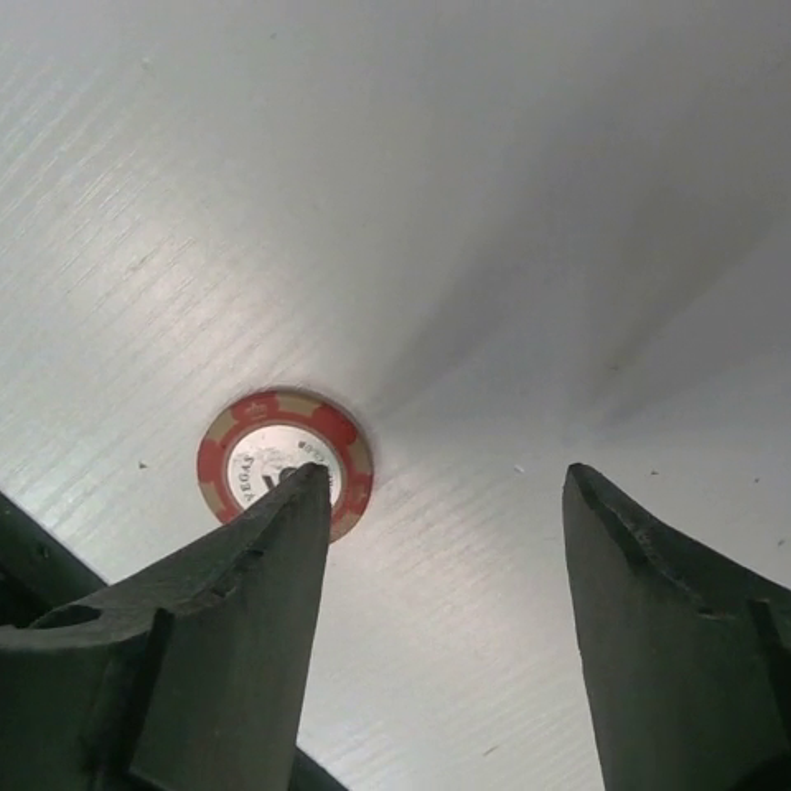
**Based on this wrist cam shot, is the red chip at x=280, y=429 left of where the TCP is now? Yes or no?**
yes

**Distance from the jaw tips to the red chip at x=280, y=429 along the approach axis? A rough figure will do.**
That'd be 14 mm.

